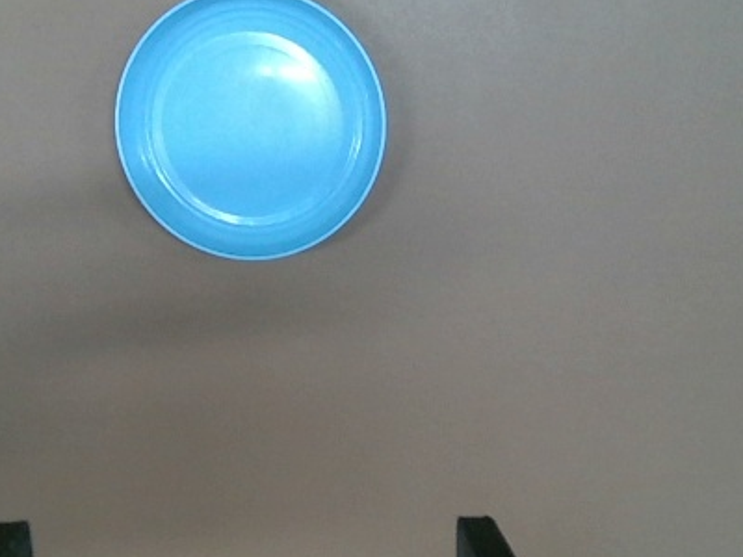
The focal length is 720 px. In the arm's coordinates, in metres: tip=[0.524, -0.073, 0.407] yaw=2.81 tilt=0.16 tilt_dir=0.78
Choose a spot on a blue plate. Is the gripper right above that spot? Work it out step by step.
Blue plate: at (249, 123)
Where the gripper would land: (310, 211)
Offset right in the image: about -0.046 m
Offset up in the image: about 0.066 m
Image right, in the arm's axes = (cos(yaw), sin(yaw)) = (cos(2.81), sin(2.81)) = (-0.946, 0.326)
Image up, in the arm's axes = (-sin(yaw), cos(yaw)) = (-0.326, -0.946)
Move = offset right * image right + offset up * image up = -0.046 * (-0.946, 0.326) + 0.066 * (-0.326, -0.946) = (0.022, -0.077) m
Target = tip + move = (0.524, -0.073) + (0.022, -0.077) = (0.546, -0.150) m
Length of the move = sqrt(0.022^2 + (-0.077)^2) = 0.080 m
Lined up (within 0.02 m)? 0.080 >= 0.02, so no
